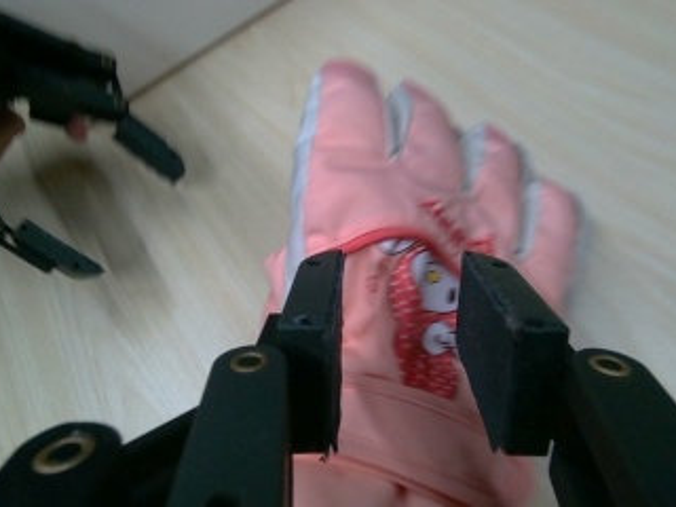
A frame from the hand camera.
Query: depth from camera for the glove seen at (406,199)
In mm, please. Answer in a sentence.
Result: It's 168 millimetres away.
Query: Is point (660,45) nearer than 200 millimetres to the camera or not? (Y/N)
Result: N
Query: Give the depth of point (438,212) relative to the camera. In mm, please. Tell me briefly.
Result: 171 millimetres or so.
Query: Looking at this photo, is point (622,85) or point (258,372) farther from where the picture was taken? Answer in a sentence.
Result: That's point (622,85).
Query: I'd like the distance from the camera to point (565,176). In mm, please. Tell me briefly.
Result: Around 221 millimetres.
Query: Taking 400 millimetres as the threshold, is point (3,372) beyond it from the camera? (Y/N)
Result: N
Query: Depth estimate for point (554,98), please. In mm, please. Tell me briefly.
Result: Somewhere near 244 millimetres.
